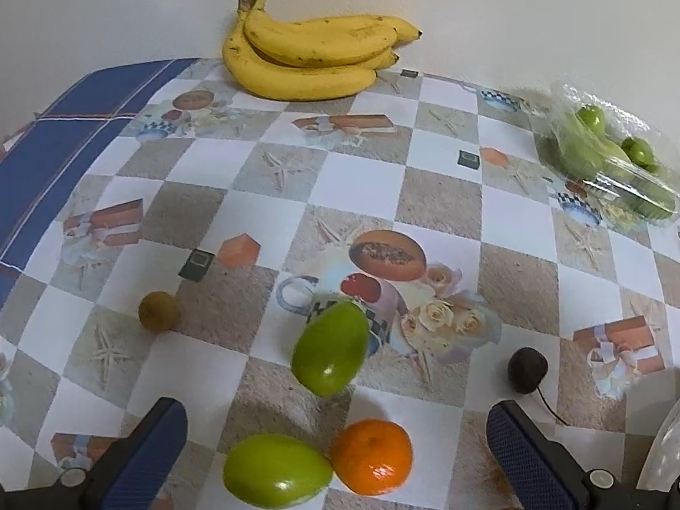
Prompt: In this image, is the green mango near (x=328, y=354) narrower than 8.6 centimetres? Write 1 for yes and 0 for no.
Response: 1

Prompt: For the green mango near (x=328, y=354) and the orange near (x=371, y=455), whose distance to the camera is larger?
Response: When the green mango near (x=328, y=354) and the orange near (x=371, y=455) are compared by camera distance, the farther is the green mango.

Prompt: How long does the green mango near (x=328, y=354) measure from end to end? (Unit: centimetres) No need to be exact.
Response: Lengthwise, the green mango near (x=328, y=354) comes in at around 5 centimetres.

